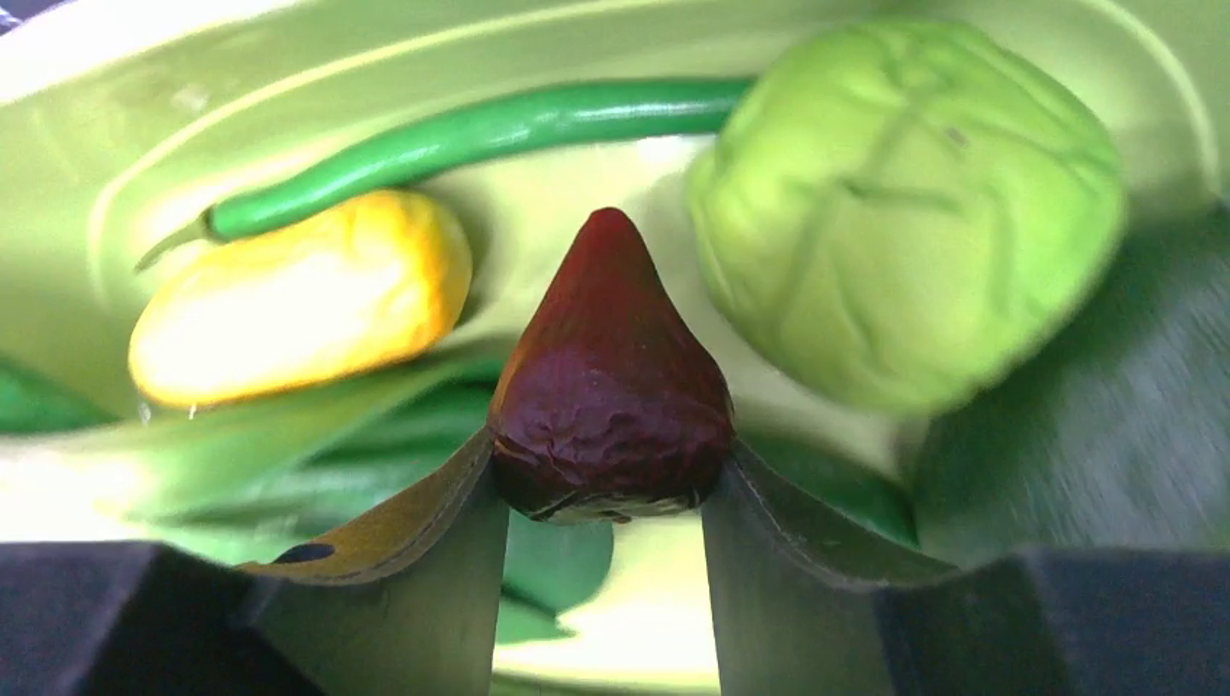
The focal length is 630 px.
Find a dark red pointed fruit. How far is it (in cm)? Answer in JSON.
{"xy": [608, 416], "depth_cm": 11.2}
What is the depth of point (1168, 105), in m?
0.119
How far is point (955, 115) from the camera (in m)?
0.102
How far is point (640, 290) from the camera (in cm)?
12.3
